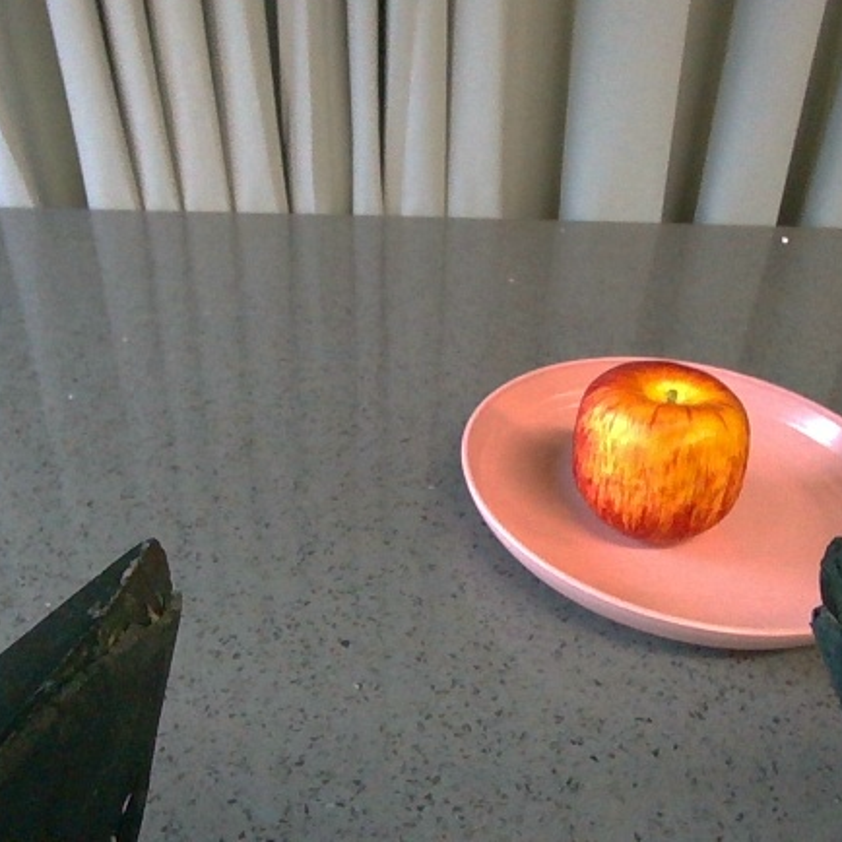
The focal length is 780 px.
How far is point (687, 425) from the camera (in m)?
0.291
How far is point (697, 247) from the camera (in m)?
0.680
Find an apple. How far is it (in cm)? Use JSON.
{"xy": [660, 449], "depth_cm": 29.1}
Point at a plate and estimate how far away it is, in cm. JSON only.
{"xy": [802, 561], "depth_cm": 32.0}
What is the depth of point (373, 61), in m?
0.667
